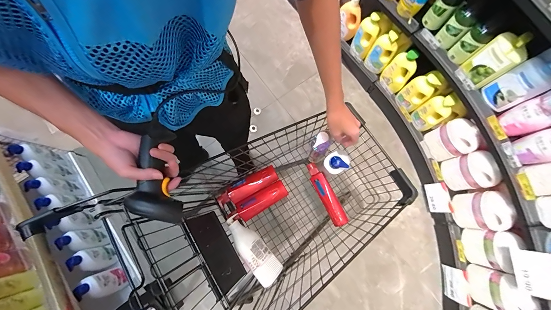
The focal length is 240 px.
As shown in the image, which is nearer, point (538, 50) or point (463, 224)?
point (538, 50)

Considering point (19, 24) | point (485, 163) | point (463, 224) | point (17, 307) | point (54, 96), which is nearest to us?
point (19, 24)

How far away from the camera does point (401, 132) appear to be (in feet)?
4.35

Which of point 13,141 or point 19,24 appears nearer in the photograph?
point 19,24

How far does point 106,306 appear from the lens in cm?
102.1

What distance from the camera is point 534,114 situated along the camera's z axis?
0.75m

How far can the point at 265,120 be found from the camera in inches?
56.06

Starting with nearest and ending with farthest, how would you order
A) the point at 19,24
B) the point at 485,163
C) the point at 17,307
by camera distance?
the point at 19,24 < the point at 17,307 < the point at 485,163

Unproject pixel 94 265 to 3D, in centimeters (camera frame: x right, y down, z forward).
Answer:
(-73.1, 44.5, 95.3)

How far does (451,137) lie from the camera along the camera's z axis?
103.8 centimetres

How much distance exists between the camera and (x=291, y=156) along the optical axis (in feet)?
3.00

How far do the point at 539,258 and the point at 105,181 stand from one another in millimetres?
1940

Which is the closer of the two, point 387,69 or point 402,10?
point 402,10

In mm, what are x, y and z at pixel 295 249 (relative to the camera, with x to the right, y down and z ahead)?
(72, 340, 850)

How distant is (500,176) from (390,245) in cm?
57.7

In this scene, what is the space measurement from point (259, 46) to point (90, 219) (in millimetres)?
1291

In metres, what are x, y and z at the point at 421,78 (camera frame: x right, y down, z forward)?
(0.660, -0.347, 1.069)

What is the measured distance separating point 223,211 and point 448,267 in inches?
43.38

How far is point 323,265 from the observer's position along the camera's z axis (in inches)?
46.50

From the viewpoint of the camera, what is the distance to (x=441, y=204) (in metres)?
1.16

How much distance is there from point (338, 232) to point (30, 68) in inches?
33.17

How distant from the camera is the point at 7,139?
100.0cm

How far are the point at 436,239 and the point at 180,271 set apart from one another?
1.27 m
